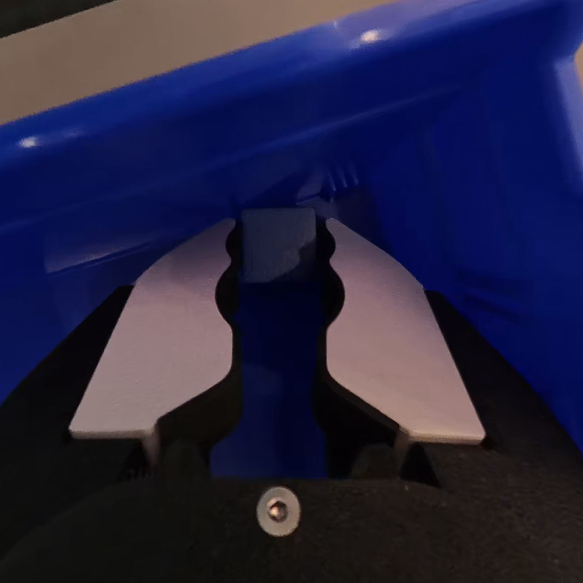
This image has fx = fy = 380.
Is it the point at (381, 206) or the point at (274, 508) that's closer to the camera? Use a full sentence.
=> Depth-wise, of the point at (381, 206) and the point at (274, 508), the nearer is the point at (274, 508).
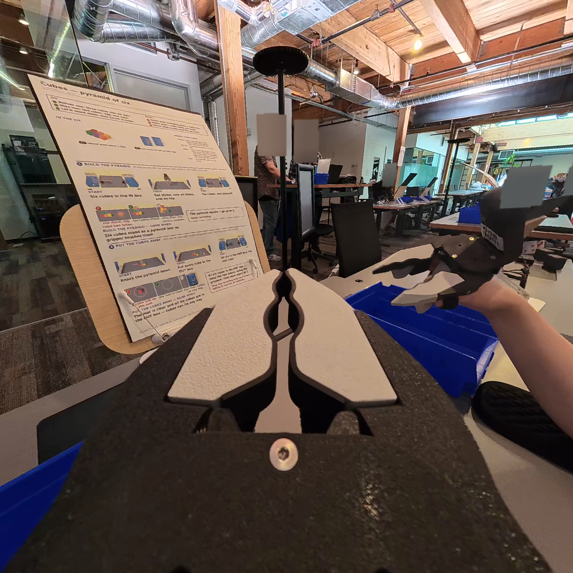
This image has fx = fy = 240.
Is it the point at (94, 309) or the point at (476, 226) that's closer to the camera? Use a full sentence.
=> Depth-wise, of the point at (94, 309) and the point at (476, 226), the nearer is the point at (94, 309).
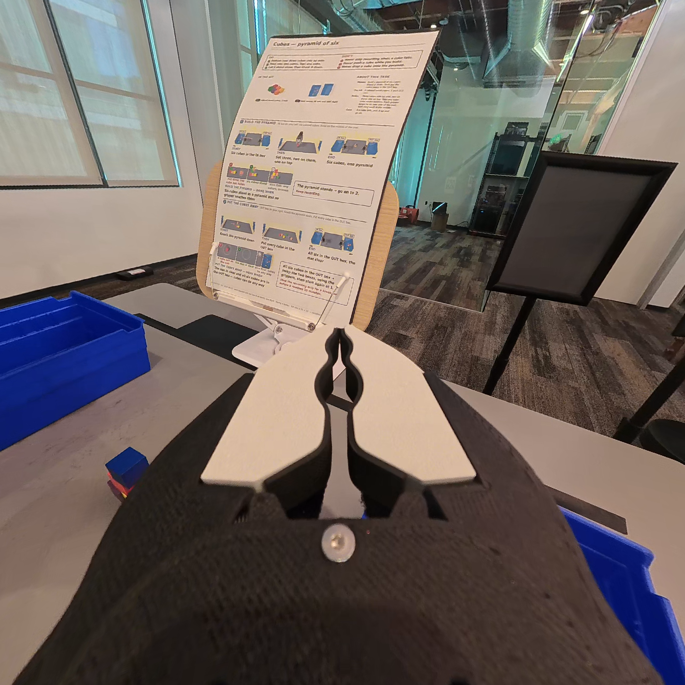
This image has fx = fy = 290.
Is it the point at (203, 170) or the point at (40, 123) that's closer to the camera? Use a full sentence.
=> Depth-wise, of the point at (203, 170) and the point at (40, 123), the nearer is the point at (40, 123).
